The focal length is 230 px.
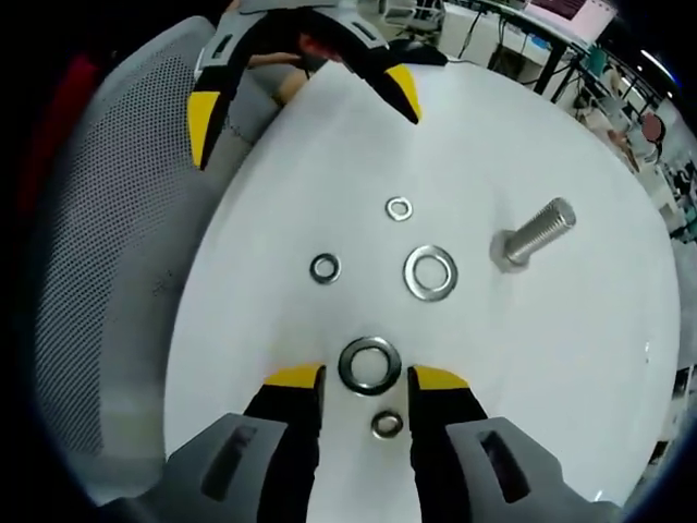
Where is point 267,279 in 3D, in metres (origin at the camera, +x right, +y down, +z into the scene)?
(-0.059, 0.009, 0.144)

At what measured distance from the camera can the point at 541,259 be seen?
0.485 ft

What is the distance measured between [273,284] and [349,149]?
12.5cm

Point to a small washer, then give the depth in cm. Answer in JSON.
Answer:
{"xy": [387, 423], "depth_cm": 11.7}

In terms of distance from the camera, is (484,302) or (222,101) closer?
(222,101)

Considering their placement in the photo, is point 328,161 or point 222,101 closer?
point 222,101

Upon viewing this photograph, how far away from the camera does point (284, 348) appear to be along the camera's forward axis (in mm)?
131

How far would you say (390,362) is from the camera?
128 mm

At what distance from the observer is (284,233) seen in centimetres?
15.4

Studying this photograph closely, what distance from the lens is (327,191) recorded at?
164 millimetres

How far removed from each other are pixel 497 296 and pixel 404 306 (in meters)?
0.069

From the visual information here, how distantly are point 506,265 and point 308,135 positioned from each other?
0.198 meters

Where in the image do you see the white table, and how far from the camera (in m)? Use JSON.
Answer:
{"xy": [523, 361], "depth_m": 0.125}

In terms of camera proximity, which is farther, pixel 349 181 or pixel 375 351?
pixel 349 181

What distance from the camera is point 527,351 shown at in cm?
12.7

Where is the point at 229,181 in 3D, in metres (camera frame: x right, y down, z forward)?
(-0.116, -0.078, 0.178)

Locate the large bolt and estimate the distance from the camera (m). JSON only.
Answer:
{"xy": [534, 233], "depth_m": 0.101}

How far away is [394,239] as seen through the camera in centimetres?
15.2

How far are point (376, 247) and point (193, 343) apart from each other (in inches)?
5.89

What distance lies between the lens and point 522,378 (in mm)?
121
